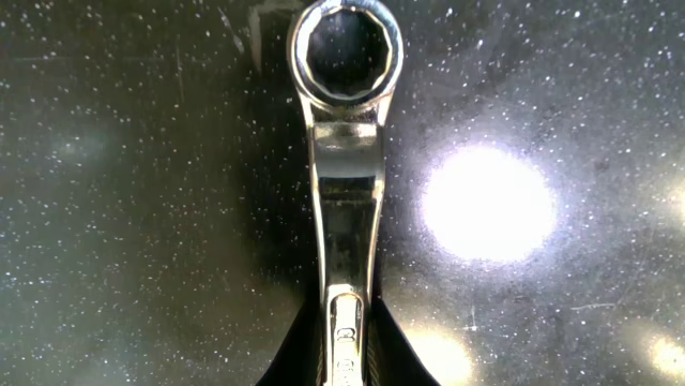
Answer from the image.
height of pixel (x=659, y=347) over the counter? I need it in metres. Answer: about 0.000 meters
